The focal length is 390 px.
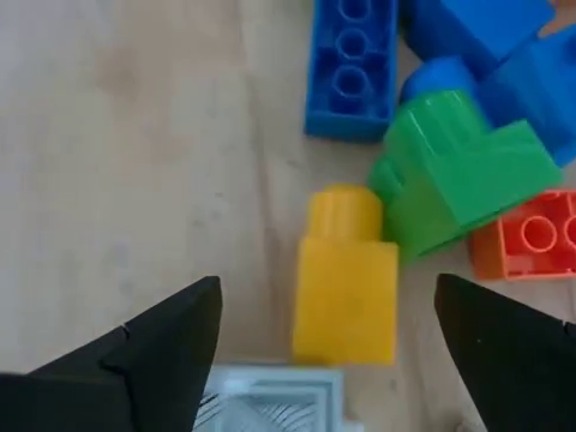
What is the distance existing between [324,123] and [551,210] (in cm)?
9.1

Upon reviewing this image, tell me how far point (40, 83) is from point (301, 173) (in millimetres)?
116

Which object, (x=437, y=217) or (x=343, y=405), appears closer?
(x=437, y=217)

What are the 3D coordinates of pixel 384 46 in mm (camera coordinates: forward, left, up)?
(152, -38, 66)

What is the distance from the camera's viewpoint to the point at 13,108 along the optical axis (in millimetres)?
160

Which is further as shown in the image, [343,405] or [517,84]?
[343,405]

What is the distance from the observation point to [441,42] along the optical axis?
15.3 cm

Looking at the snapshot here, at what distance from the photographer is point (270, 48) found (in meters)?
0.169

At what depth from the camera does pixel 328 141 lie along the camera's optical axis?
0.534 ft

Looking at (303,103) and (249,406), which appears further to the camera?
(303,103)

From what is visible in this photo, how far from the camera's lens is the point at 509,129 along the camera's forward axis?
99 mm

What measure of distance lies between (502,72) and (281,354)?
0.125 metres

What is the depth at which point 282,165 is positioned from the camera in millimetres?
160

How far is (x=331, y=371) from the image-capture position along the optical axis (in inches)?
4.51

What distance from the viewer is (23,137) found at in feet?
0.519

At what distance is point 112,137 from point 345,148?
0.096 meters

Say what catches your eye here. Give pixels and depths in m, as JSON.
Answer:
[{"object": "yellow block", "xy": [347, 289], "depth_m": 0.124}]

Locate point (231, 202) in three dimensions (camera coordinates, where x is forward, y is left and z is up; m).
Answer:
(0.157, 0.023, 0.006)
